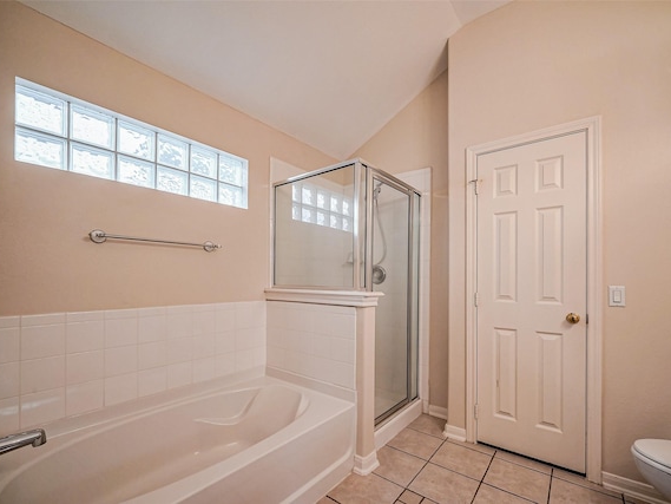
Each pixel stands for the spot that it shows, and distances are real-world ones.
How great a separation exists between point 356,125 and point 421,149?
63 centimetres

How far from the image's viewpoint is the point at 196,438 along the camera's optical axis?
5.79 ft

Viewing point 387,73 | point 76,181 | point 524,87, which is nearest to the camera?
point 76,181

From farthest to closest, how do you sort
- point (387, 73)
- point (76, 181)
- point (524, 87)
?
point (387, 73)
point (524, 87)
point (76, 181)

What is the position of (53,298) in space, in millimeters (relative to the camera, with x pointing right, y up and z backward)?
(-1299, -212, -1444)

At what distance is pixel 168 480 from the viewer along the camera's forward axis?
5.12 ft

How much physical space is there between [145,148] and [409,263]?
1991 millimetres

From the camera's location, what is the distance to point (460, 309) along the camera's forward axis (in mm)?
2120

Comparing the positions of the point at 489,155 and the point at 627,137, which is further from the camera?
the point at 489,155

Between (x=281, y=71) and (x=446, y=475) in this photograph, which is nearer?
(x=446, y=475)

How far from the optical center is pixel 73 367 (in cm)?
149

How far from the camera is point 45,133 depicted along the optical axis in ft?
4.85

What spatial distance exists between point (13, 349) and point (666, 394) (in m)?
3.06

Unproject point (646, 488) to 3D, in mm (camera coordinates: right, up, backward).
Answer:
(1591, -1204, -1515)

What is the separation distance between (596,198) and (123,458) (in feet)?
9.19

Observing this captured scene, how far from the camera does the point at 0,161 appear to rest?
4.35 ft

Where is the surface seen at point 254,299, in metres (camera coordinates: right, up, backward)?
(-0.59, -0.35, -2.25)

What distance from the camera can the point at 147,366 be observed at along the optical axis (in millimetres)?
1718

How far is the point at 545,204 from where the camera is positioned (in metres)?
1.83

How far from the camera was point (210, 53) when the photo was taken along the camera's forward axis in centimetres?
180

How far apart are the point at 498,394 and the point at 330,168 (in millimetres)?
1879

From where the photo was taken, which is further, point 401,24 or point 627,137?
point 401,24

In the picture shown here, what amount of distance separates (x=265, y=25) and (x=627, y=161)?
215 centimetres
